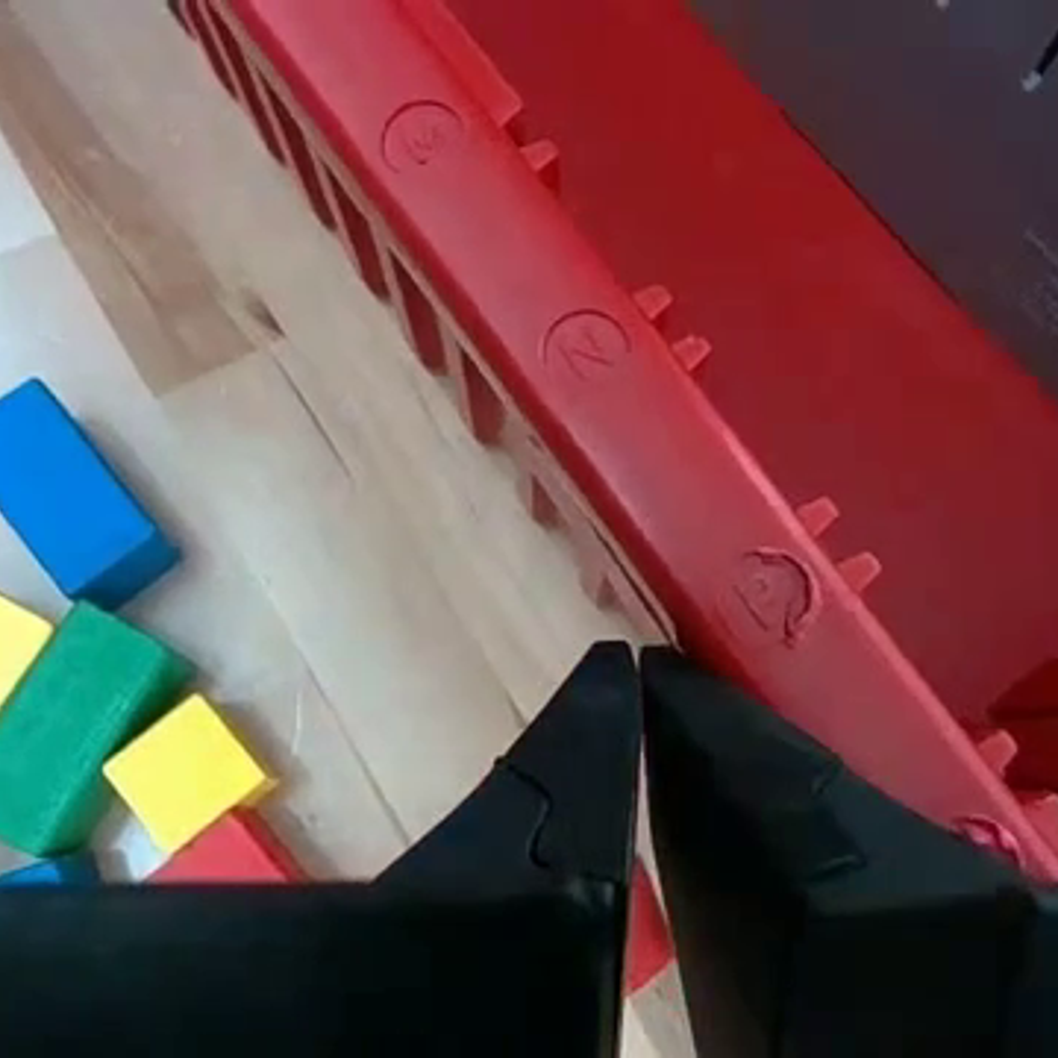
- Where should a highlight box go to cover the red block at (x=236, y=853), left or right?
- Left.
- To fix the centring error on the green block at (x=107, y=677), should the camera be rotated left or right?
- Left.
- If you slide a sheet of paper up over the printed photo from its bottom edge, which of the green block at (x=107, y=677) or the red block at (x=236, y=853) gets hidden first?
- The red block.
